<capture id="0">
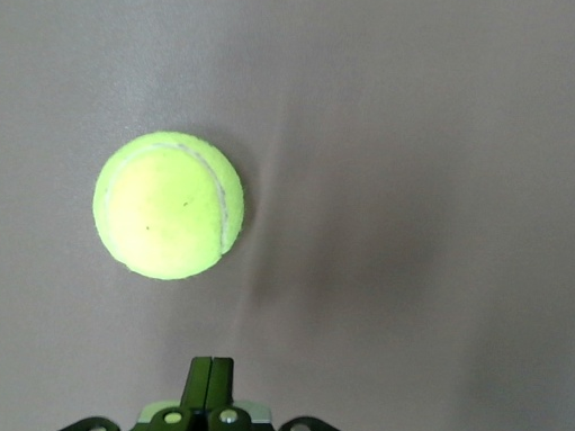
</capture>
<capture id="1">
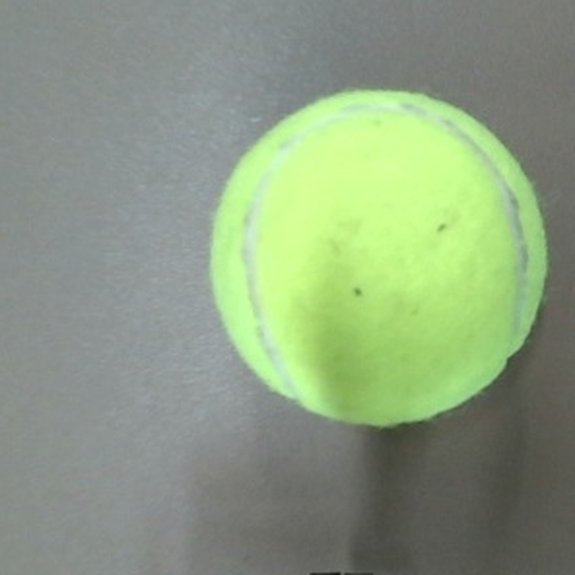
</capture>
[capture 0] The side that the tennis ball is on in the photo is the left.
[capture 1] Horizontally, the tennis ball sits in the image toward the right.
